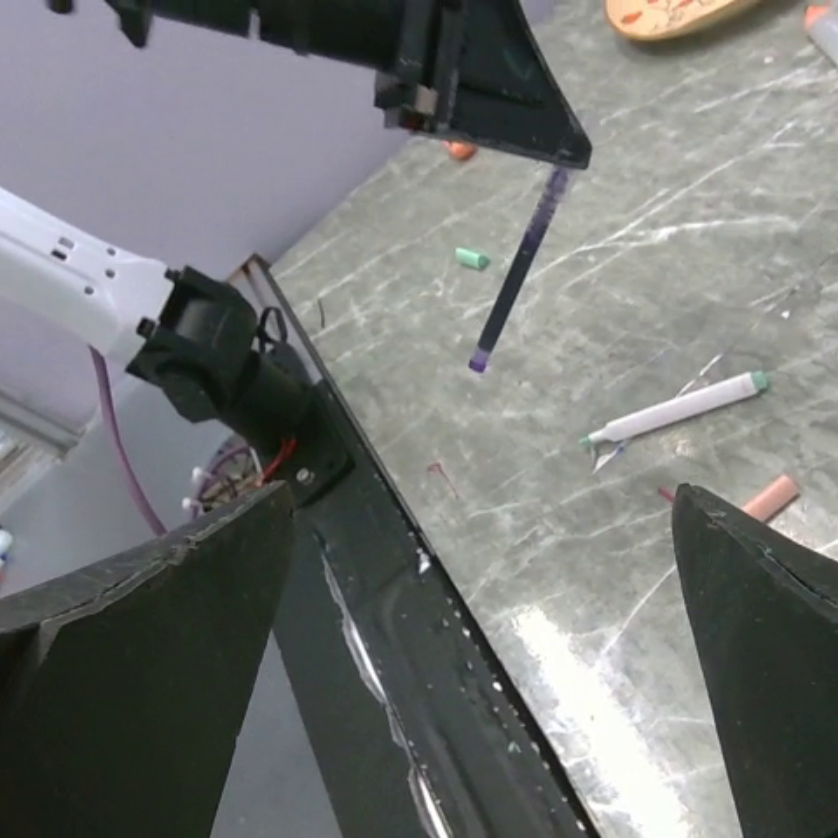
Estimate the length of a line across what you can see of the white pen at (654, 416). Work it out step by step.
Physical size ≈ 11.2 cm
Edges: (582, 442), (767, 378)
Apparent size = sqrt((767 - 582)^2 + (442 - 378)^2) = 196 px
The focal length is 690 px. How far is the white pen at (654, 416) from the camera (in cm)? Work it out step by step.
Distance from the camera = focal length * physical size / apparent size = 690 * 11.2 / 196 = 39.4 cm
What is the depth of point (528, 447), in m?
0.446
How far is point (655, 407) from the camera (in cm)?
40.2
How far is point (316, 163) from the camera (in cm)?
76.4
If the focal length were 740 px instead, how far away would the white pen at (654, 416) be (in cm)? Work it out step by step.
Distance from the camera = focal length * physical size / apparent size = 740 * 11.2 / 196 = 42.3 cm
